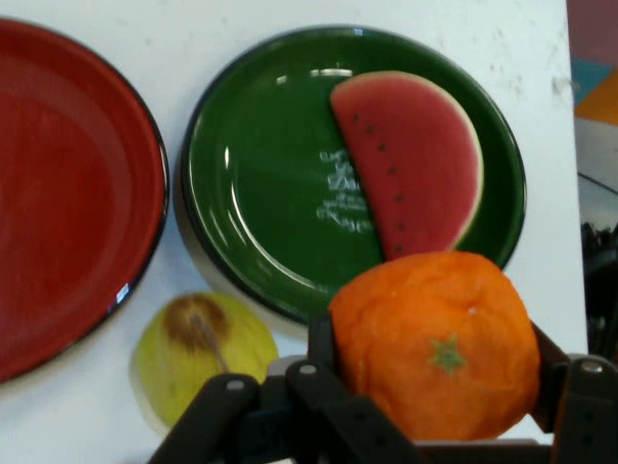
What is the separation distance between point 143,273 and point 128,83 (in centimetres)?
12.5

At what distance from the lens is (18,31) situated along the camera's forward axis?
38.9 cm

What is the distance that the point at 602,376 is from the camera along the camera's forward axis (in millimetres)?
134

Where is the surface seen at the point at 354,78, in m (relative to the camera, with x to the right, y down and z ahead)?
(0.032, -0.108, 0.434)

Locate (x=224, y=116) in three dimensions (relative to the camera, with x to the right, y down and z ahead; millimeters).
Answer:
(-57, -78, 414)

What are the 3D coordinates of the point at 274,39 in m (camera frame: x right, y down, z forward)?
(-0.024, -0.132, 0.425)

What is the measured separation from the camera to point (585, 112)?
1162mm

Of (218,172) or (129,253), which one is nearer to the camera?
(129,253)

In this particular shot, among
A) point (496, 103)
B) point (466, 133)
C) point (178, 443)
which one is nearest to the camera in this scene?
point (178, 443)

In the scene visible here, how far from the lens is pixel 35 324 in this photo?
1.172ft

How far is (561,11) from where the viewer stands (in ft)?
1.673

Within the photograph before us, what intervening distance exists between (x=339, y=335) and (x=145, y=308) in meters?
0.238

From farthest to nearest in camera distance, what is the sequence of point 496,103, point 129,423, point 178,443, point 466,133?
1. point 496,103
2. point 466,133
3. point 129,423
4. point 178,443

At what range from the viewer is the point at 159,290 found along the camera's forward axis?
37.9 cm

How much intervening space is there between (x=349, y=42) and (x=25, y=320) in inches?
11.01

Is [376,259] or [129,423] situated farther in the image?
[376,259]

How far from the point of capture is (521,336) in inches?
6.02

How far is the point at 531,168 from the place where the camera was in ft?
1.479

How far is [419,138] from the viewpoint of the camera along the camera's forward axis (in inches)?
15.69

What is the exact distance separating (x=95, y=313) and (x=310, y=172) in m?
0.167

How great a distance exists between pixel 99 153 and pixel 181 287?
10.2cm

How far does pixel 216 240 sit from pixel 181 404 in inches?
4.20
